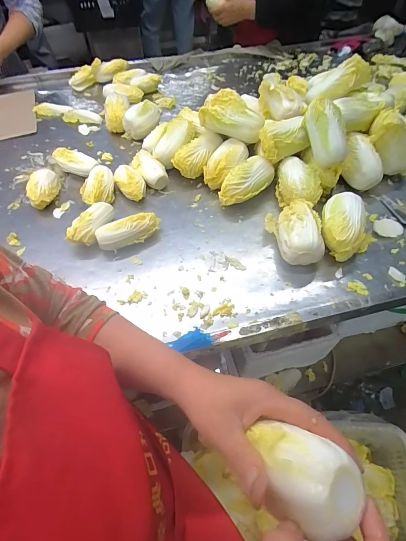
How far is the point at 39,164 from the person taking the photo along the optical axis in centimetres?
79.4

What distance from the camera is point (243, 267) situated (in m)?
0.59

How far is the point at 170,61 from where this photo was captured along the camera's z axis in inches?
44.20

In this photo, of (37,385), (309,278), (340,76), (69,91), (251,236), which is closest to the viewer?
(37,385)

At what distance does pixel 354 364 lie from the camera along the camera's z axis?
1072mm

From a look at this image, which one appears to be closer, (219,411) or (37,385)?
(37,385)

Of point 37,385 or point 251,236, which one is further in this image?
point 251,236

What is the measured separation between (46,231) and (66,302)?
0.39 metres

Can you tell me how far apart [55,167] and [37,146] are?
0.12m

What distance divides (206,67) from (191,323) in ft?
3.31

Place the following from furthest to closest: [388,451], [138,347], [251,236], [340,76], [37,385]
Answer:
[388,451]
[340,76]
[251,236]
[138,347]
[37,385]

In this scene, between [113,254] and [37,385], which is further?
[113,254]

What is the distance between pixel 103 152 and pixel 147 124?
137 mm

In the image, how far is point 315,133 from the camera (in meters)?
0.63

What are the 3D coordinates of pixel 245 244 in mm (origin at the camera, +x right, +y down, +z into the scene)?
(84, -52, 632)

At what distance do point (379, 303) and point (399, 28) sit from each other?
111.4cm

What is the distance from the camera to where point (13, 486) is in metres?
0.15

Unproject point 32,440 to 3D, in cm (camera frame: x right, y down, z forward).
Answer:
(-9.5, 9.4, 17.6)

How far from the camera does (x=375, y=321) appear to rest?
96.3 cm

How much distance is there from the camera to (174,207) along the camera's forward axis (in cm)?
70.3

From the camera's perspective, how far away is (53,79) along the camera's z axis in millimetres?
1039

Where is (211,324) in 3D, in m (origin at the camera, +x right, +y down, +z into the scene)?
(0.014, 0.088, 0.515)

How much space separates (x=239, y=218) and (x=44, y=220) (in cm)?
41.7
